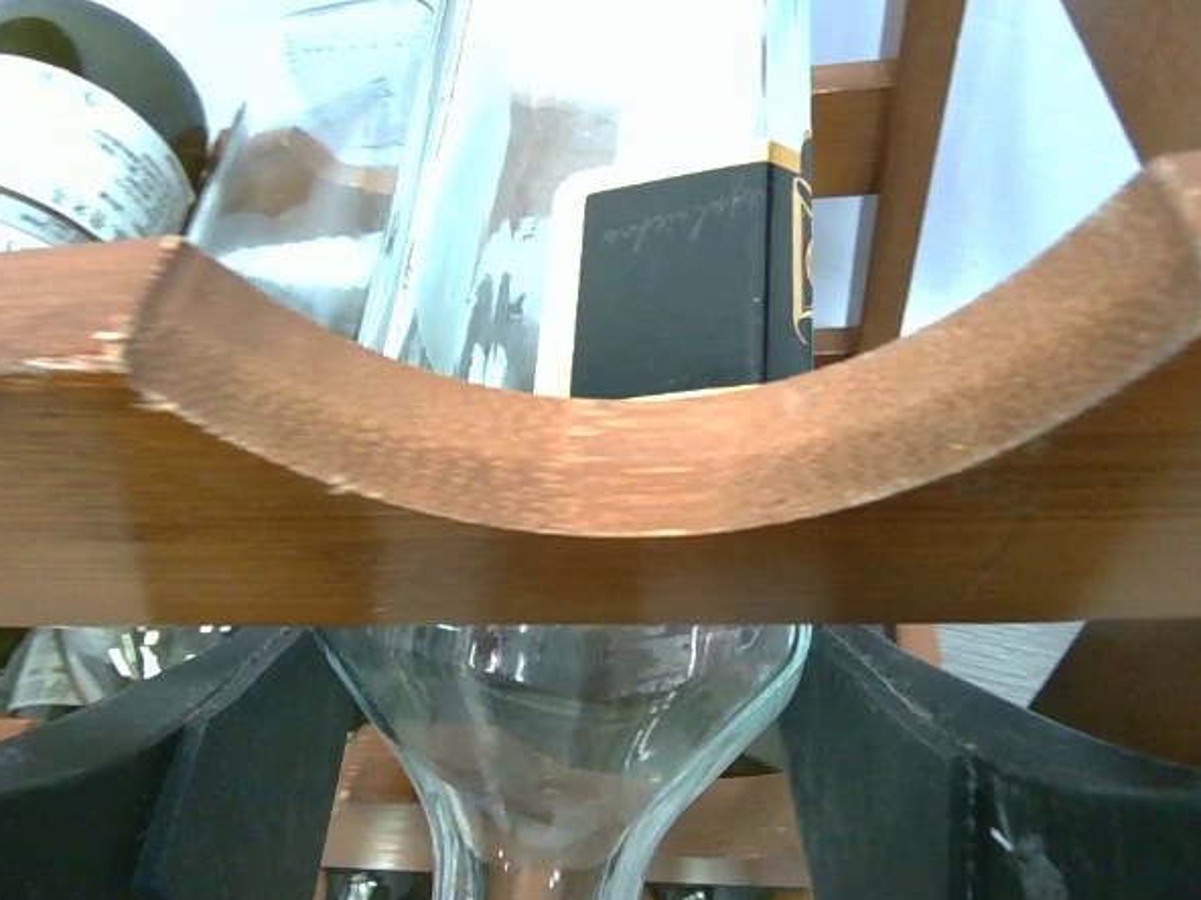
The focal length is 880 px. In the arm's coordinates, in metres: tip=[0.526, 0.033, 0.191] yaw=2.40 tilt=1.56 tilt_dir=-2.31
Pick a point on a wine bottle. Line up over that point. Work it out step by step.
Wine bottle: at (53, 146)
Where the gripper would land: (559, 603)
Gap right in the picture ≈ -0.131 m
Gap up in the picture ≈ 0.133 m
Picture right, in the arm's axes = (cos(yaw), sin(yaw)) = (cos(2.40), sin(2.40)) = (-0.737, 0.675)
Picture up, in the arm's axes = (-sin(yaw), cos(yaw)) = (-0.675, -0.737)
Move = gap right × picture right + gap up × picture up = -0.131 × (-0.737, 0.675) + 0.133 × (-0.675, -0.737) = (0.007, -0.186) m
Goal = tip + move = (0.526, 0.033) + (0.007, -0.186) = (0.533, -0.153) m
Distance to move = √(0.007² + (-0.186)²) = 0.186 m
Lined up to begin with (within 0.02 m)? 0.186 ≥ 0.02, so no
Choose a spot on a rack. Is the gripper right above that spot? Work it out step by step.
Rack: at (1141, 455)
Where the gripper would land: (559, 603)
Gap right in the picture ≈ 0.051 m
Gap up in the picture ≈ -0.042 m (as if seen from straight overhead; perspective puts the point's pixel above the landing spot)
Picture right, in the arm's axes = (cos(yaw), sin(yaw)) = (cos(2.40), sin(2.40)) = (-0.737, 0.675)
Picture up, in the arm's axes = (-sin(yaw), cos(yaw)) = (-0.675, -0.737)
Move = gap right × picture right + gap up × picture up = 0.051 × (-0.737, 0.675) + (-0.042) × (-0.675, -0.737) = (-0.009, 0.065) m
Goal = tip + move = (0.526, 0.033) + (-0.009, 0.065) = (0.517, 0.098) m
Distance to move = √((-0.009)² + 0.065²) = 0.066 m
Lined up (within 0.02 m)? 0.066 ≥ 0.02, so no
